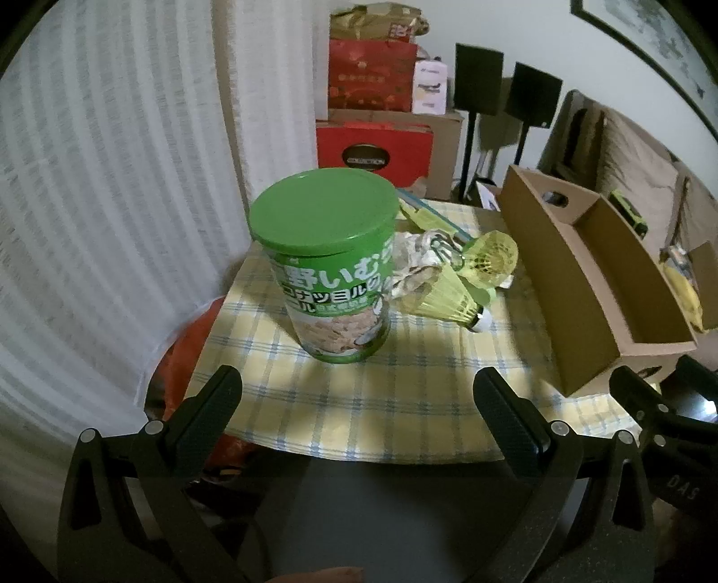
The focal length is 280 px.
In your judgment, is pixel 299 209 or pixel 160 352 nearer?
pixel 299 209

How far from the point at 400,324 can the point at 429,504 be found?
177 mm

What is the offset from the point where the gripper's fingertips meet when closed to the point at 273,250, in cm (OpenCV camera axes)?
(-4.9, -5.8, 2.7)

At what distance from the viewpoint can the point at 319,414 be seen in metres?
0.22

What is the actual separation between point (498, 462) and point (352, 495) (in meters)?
0.12

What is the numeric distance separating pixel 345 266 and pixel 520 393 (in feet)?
0.68

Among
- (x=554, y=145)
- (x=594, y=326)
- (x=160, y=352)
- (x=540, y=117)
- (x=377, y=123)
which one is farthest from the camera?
(x=554, y=145)

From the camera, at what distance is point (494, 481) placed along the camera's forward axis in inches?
6.66

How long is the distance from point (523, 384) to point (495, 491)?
0.11m

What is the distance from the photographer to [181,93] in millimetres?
237

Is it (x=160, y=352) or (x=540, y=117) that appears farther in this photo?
(x=540, y=117)

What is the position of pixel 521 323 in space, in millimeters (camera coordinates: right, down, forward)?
(191, 39, 280)

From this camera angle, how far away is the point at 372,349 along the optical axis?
25.2 centimetres

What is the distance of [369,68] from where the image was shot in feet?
1.77

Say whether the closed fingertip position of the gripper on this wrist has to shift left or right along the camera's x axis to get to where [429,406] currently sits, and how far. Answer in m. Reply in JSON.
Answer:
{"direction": "right", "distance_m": 0.063}

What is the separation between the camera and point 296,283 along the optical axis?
0.574 feet

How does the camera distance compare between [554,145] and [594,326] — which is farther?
[554,145]

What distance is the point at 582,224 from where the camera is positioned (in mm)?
419

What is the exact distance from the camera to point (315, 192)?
18.4 cm

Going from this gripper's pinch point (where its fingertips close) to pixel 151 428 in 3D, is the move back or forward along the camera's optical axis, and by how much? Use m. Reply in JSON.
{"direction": "back", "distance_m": 0.071}

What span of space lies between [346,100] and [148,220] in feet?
1.86

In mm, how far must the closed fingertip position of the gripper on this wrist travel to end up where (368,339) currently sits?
106

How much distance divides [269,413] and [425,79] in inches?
31.44

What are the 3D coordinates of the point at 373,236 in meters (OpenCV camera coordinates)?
(0.009, -0.031, 0.157)

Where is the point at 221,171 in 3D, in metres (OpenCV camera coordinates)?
(-0.203, -0.178, 0.354)

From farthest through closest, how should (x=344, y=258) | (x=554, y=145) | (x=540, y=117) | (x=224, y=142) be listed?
1. (x=554, y=145)
2. (x=540, y=117)
3. (x=224, y=142)
4. (x=344, y=258)

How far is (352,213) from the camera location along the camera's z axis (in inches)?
6.43
